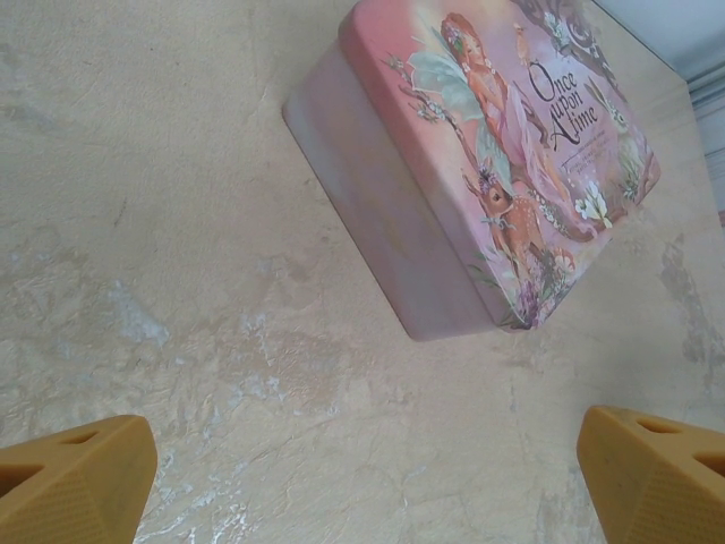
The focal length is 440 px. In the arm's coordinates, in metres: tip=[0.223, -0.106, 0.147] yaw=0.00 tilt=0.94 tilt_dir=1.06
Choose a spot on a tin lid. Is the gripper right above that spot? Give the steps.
Tin lid: pixel (500, 102)
Where the gripper would land: (194, 422)
Error right in the image ≈ 0.121 m
Error up in the image ≈ 0.170 m
Image right, in the arm's axes = (cos(yaw), sin(yaw)) = (cos(0.00), sin(0.00)) = (1.000, 0.000)
Image up, in the arm's axes = (-sin(yaw), cos(yaw)) = (0.000, 1.000)
Move = error right * image right + error up * image up = 0.121 * (1.000, 0.000) + 0.170 * (0.000, 1.000) = (0.121, 0.170) m
New position = tip + move = (0.223, -0.106) + (0.121, 0.170) = (0.344, 0.064) m
Distance to move = sqrt(0.121^2 + 0.170^2) = 0.209 m
Lined up (within 0.02 m)? 0.209 >= 0.02, so no
